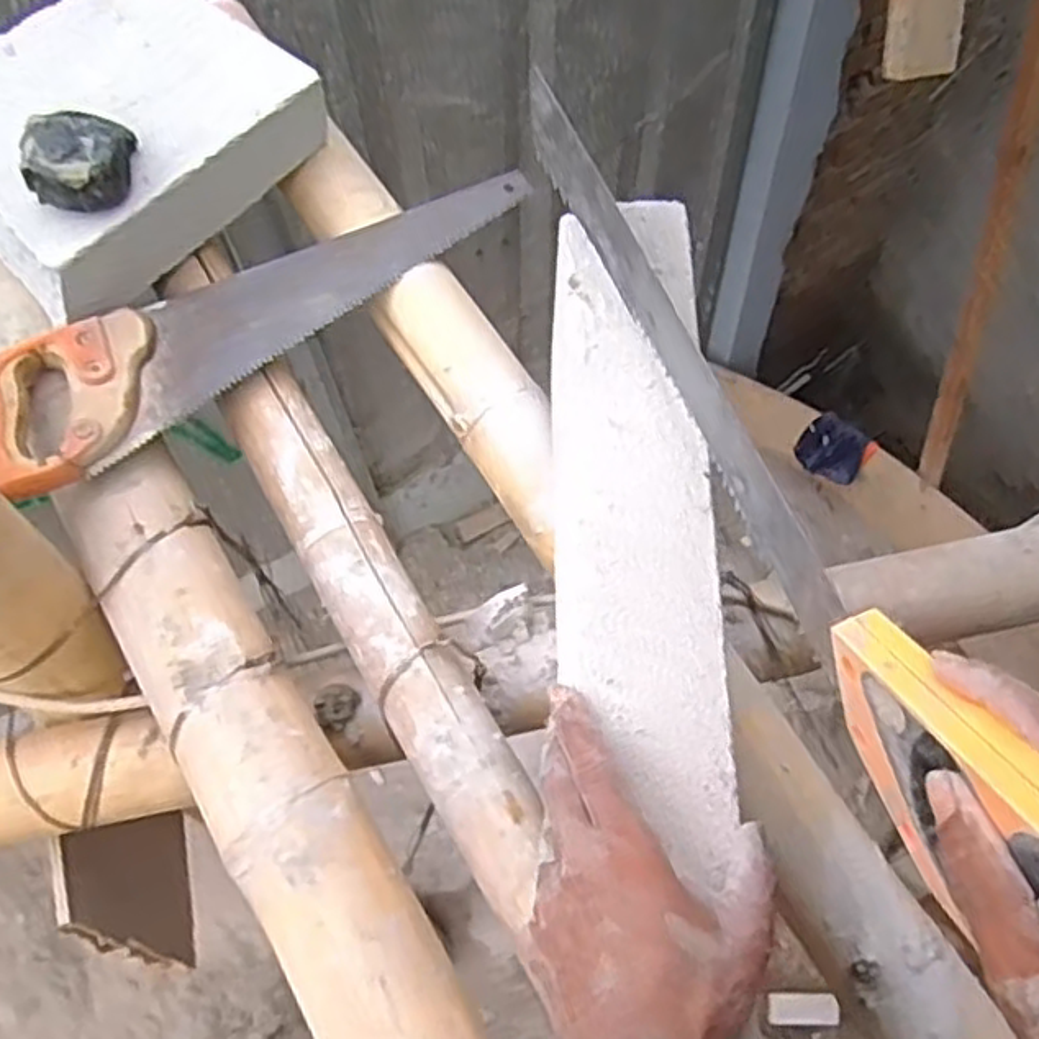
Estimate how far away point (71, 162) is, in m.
0.656
